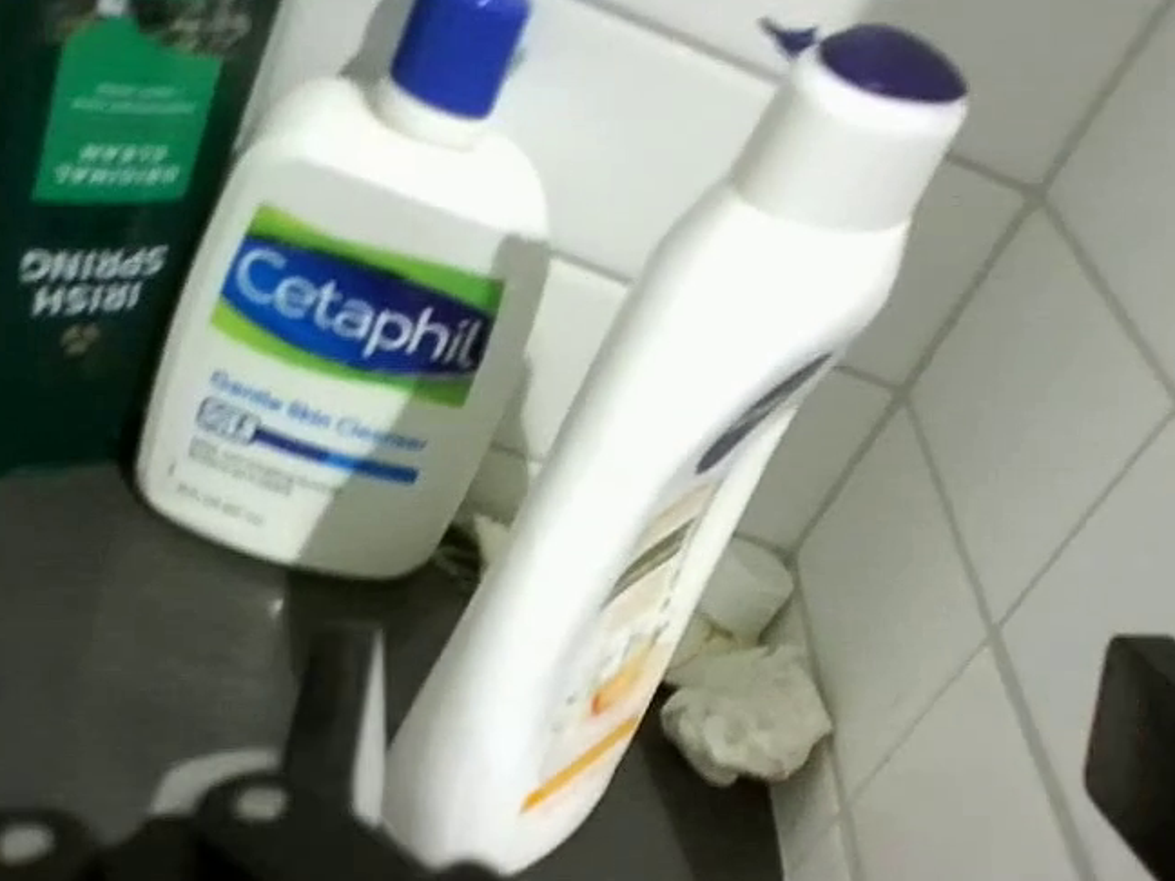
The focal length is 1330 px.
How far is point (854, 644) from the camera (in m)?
0.418
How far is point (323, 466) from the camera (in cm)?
40.4
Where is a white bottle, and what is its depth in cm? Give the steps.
Position in the image: (341, 365)
Endpoints: (233, 170), (543, 289)
Size in pixels = √((543 - 233)² + (289 - 170)²) = 332 px
Physical size ≈ 9.0 cm
Depth = focal length · physical size / size in pixels = 1330 · 9.0 / 332 = 36.1 cm
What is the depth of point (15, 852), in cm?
10.5
